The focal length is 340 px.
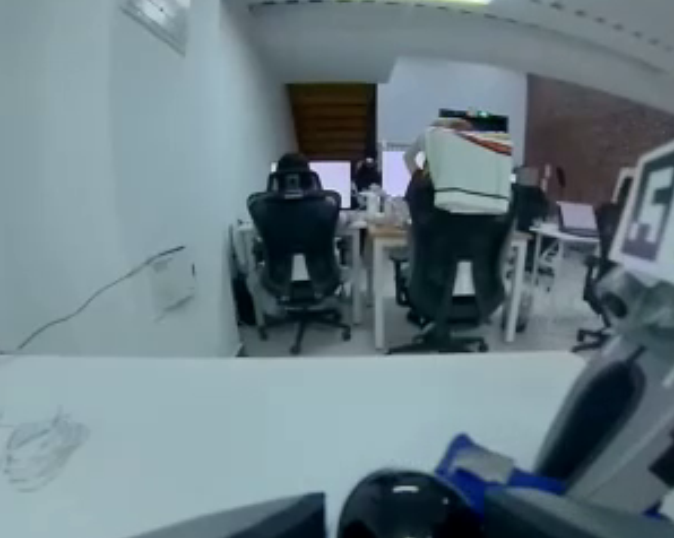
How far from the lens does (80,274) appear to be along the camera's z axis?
2.931ft

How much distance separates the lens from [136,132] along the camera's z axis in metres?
1.031

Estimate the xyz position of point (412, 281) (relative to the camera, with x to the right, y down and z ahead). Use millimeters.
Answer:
(352, 54, 1561)

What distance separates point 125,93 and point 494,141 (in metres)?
1.266

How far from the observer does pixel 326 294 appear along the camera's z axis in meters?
2.010

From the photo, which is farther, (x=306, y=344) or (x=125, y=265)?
(x=306, y=344)

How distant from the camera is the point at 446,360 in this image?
0.404 m

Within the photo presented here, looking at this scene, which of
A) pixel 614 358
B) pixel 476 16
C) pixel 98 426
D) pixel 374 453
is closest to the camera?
pixel 614 358

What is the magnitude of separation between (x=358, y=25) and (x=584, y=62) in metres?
2.329

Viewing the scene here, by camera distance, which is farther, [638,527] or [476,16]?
[476,16]

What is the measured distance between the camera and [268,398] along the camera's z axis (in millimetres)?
346

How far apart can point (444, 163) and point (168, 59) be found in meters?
1.112

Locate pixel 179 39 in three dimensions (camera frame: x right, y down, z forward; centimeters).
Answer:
(-63.7, -92.2, 123.4)

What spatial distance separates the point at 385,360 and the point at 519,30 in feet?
12.316

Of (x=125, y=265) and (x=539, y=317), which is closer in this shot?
(x=125, y=265)

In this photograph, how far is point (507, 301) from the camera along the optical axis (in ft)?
6.757

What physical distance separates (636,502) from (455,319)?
4.802ft

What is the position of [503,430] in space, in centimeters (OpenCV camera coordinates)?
(15.2, 14.8, 26.5)

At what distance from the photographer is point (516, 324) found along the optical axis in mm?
2184

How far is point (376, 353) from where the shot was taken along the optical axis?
1.948m

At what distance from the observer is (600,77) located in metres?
2.889

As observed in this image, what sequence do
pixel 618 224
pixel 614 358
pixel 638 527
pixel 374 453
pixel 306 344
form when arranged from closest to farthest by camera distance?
1. pixel 638 527
2. pixel 614 358
3. pixel 374 453
4. pixel 618 224
5. pixel 306 344

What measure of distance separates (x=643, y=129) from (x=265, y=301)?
550.8 centimetres
